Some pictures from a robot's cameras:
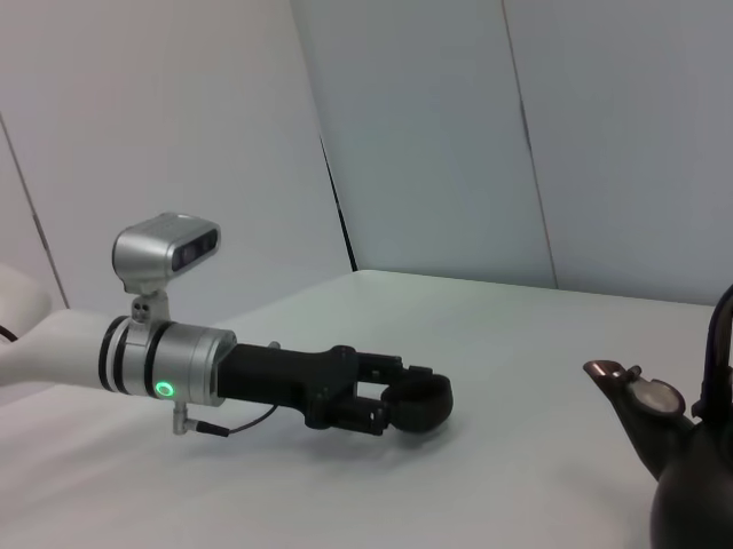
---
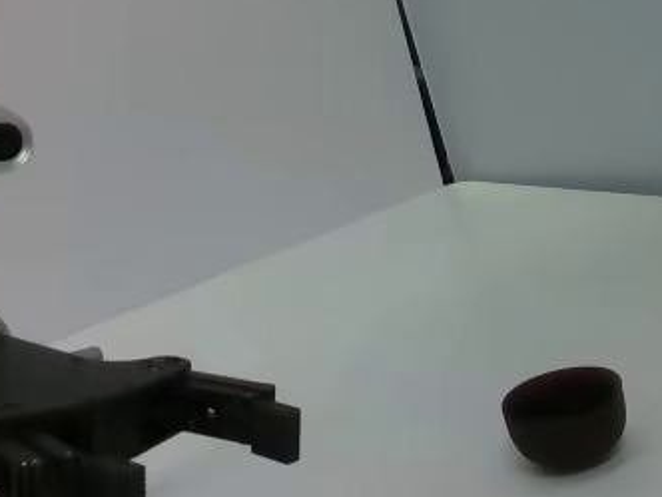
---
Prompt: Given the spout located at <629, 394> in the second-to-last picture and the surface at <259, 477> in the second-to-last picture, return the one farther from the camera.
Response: surface at <259, 477> in the second-to-last picture

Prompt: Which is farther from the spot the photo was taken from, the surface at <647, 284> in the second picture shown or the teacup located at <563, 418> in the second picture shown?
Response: surface at <647, 284> in the second picture shown

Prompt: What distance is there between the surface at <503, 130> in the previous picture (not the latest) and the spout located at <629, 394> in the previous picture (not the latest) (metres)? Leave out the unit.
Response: 0.480

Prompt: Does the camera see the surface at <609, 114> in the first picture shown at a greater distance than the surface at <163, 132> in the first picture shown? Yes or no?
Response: No.

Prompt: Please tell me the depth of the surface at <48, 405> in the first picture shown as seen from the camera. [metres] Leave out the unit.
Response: 0.779

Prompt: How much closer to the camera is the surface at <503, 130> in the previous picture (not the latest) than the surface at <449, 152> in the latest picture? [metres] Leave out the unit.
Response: 0.319

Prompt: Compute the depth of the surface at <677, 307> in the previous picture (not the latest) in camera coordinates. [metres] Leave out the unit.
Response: 0.635

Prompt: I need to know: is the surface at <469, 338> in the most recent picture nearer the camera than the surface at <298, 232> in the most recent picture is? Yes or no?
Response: Yes.

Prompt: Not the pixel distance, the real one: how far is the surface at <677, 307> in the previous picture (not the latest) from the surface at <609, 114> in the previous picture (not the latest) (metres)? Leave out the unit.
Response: 0.187

